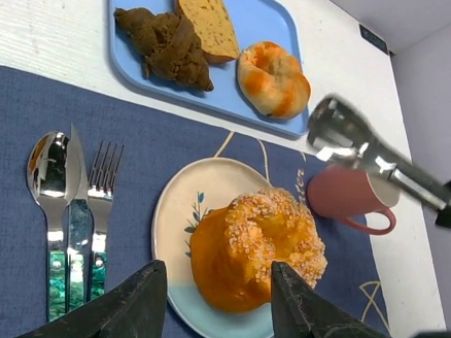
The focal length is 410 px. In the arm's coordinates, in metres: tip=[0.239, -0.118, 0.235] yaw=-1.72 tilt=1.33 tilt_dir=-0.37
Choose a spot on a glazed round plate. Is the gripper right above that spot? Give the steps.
Glazed round plate: pixel (206, 184)
Going straight down, the gripper lands at: (35, 321)
Offset right in the picture: about 0.151 m
Offset up in the picture: about 0.159 m
Picture right, in the arm's axes = (cos(yaw), sin(yaw)) = (cos(-1.72), sin(-1.72)) = (-0.149, -0.989)
Picture up, in the arm's axes = (-sin(yaw), cos(yaw)) = (0.989, -0.149)
Move = offset right * picture right + offset up * picture up = 0.151 * (-0.149, -0.989) + 0.159 * (0.989, -0.149) = (0.135, -0.173) m
New position = tip + move = (0.239, -0.118) + (0.135, -0.173) = (0.374, -0.291) m
Distance to move = sqrt(0.135^2 + (-0.173)^2) = 0.219 m
Lined up (within 0.02 m)? 0.219 >= 0.02, so no
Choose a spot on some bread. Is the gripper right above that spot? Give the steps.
Bread: pixel (200, 3)
Going straight down, the gripper lands at: (35, 321)
Offset right in the picture: about 0.112 m
Offset up in the picture: about 0.376 m
Picture right, in the arm's axes = (cos(yaw), sin(yaw)) = (cos(-1.72), sin(-1.72)) = (-0.149, -0.989)
Picture up, in the arm's axes = (-sin(yaw), cos(yaw)) = (0.989, -0.149)
Move = offset right * picture right + offset up * picture up = 0.112 * (-0.149, -0.989) + 0.376 * (0.989, -0.149) = (0.355, -0.167) m
New position = tip + move = (0.239, -0.118) + (0.355, -0.167) = (0.594, -0.285) m
Distance to move = sqrt(0.355^2 + (-0.167)^2) = 0.392 m
Lined up (within 0.02 m)? 0.392 >= 0.02, so no
